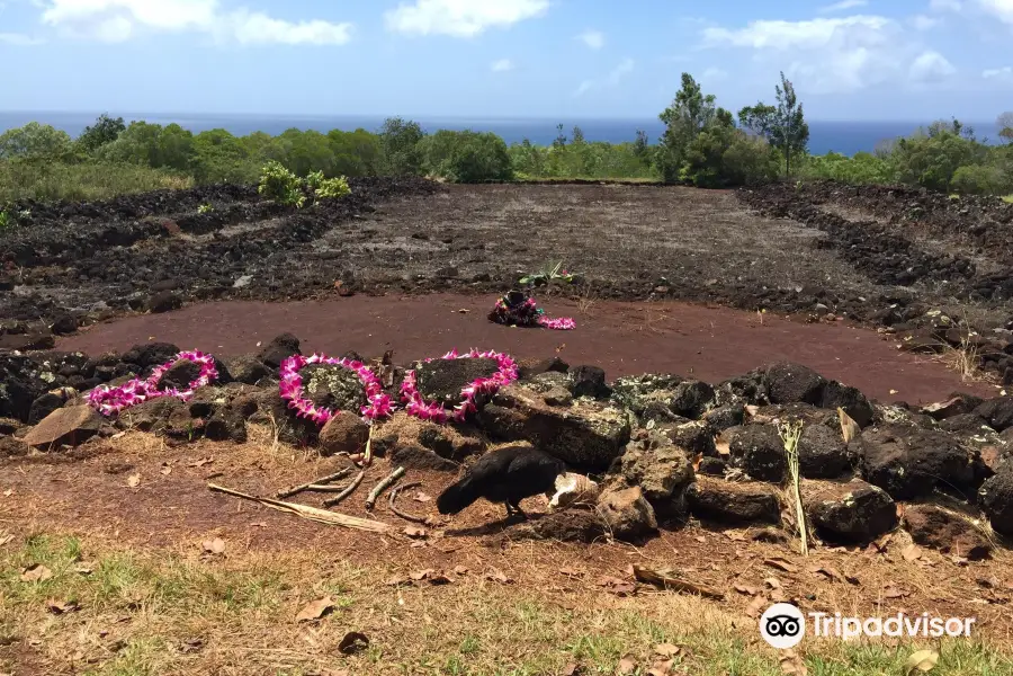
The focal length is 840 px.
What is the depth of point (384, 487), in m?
4.703
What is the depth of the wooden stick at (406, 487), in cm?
443.4
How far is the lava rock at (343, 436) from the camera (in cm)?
535.5
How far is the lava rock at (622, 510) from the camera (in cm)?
429.3
